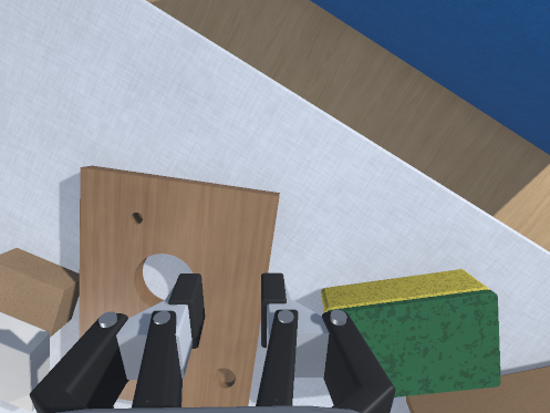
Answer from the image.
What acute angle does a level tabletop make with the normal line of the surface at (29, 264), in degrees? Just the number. 0
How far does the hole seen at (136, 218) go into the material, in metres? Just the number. 0.012
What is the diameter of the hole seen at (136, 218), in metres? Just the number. 0.008
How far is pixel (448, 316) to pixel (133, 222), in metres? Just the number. 0.208
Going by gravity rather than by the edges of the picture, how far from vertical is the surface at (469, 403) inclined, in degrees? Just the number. 30
